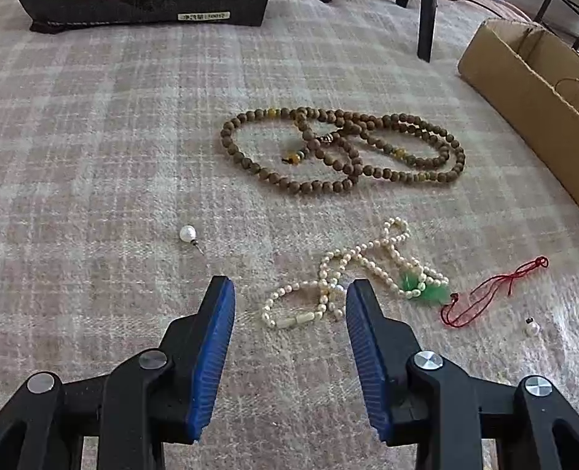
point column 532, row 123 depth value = 27.3 centimetres.
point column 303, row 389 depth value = 16.2 centimetres.
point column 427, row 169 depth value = 24.8 centimetres.
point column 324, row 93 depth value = 26.7 centimetres.
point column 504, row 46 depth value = 26.1 centimetres.
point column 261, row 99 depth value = 25.2 centimetres.
